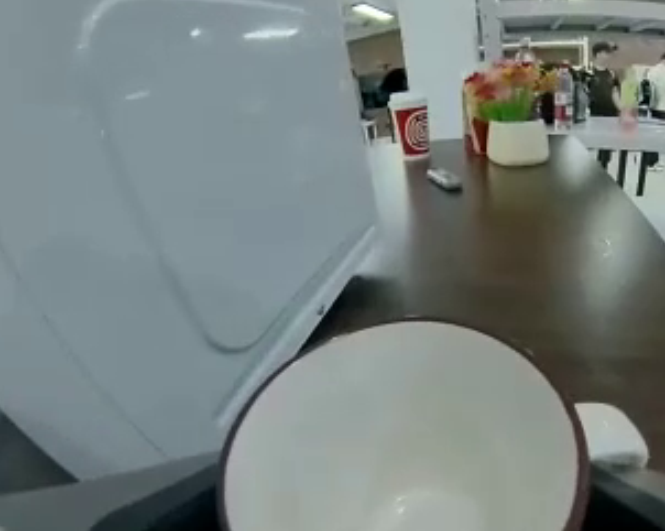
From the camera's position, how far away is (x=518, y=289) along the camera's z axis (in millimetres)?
207

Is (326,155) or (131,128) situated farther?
(326,155)

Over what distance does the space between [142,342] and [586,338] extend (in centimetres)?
22.1

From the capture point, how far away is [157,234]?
13.5cm

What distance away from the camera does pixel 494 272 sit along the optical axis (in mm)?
236

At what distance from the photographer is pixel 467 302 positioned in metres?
0.21

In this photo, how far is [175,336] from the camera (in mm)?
140

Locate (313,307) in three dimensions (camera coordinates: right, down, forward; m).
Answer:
(-0.013, 0.027, 0.221)

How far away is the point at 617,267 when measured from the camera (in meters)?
0.20

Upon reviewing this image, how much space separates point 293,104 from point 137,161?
117mm

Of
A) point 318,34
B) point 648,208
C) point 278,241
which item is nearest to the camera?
point 278,241

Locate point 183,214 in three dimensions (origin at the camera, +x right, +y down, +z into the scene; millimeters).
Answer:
(-65, -23, 146)

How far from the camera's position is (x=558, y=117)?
2.788 ft

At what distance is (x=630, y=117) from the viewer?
732 mm

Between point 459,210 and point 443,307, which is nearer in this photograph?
point 443,307

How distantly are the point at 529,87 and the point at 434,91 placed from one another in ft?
1.67

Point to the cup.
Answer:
(404, 499)

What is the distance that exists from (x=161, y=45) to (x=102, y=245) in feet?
0.29
